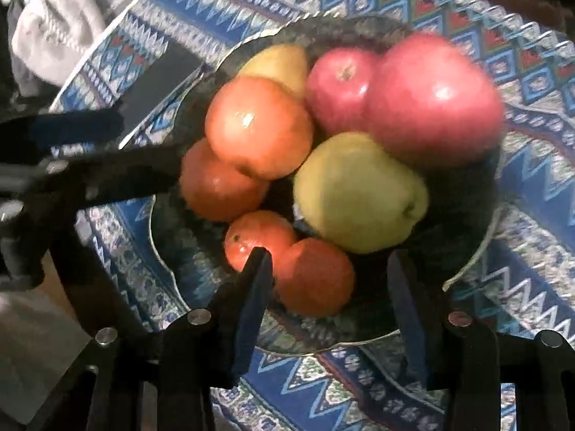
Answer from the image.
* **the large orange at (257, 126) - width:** 2.5 inches
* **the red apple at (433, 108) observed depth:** 5.4 inches
